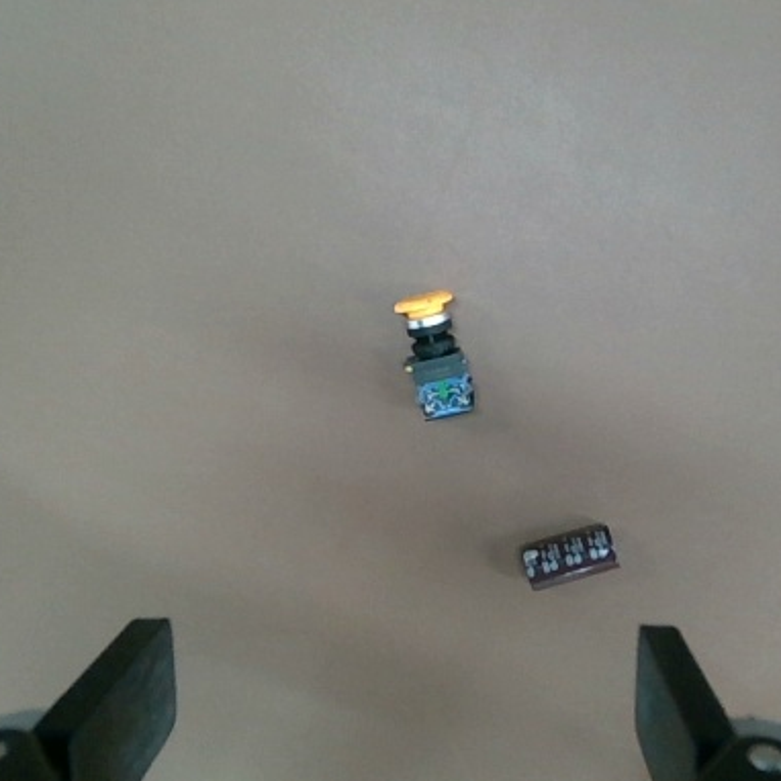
Prompt: Which vertical direction in the frame moves the gripper toward the orange-yellow cap @ [424, 305]?
Response: up

Prompt: Taking the orange-yellow cap @ [424, 305] as reference, does the short dark cylinder @ [567, 555] lie to the right or left of it in the picture?
Response: right

Prompt: Which way in the image, up or down, should the robot move the short dark cylinder @ [567, 555] to put it at the orange-yellow cap @ [424, 305]?
Response: up

